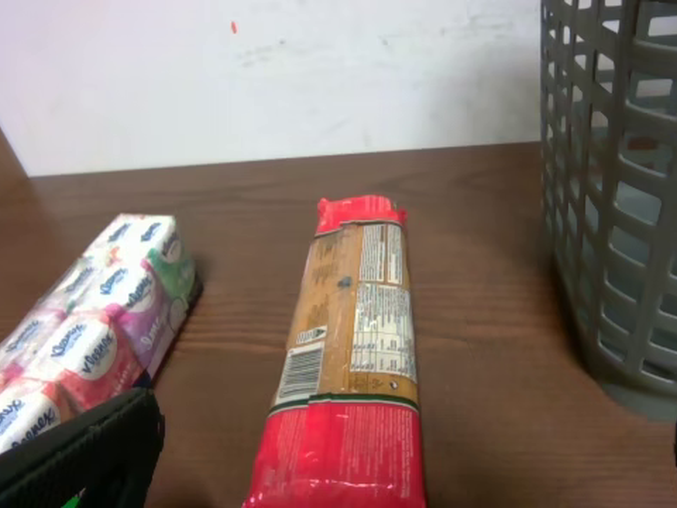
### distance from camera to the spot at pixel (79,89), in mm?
630 millimetres

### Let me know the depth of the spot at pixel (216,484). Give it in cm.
26.5 centimetres

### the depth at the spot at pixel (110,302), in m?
0.307 metres

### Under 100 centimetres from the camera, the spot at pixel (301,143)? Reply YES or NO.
YES

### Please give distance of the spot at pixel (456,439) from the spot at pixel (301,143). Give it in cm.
46.6 centimetres

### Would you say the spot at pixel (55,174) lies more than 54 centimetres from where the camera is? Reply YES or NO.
YES

